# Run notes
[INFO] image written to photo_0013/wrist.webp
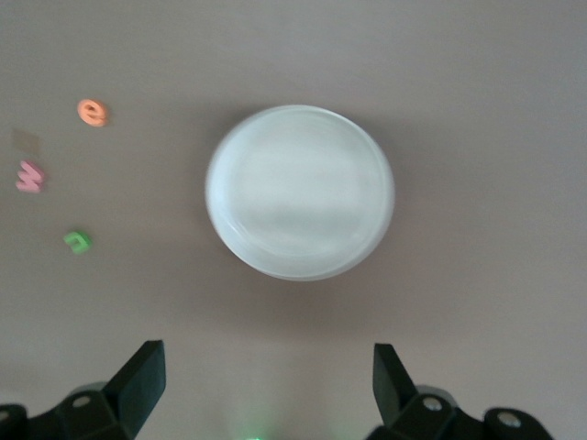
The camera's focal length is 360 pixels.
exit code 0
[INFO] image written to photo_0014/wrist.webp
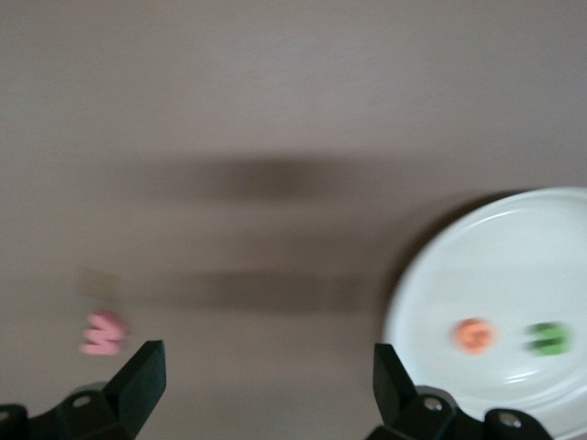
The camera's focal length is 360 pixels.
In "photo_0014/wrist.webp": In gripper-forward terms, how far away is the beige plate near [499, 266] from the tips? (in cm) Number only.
9.0
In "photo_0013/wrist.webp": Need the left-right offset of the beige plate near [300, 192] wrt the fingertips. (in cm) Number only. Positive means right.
1.8
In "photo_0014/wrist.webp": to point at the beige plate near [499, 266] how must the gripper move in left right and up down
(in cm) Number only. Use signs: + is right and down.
15.8, -1.7
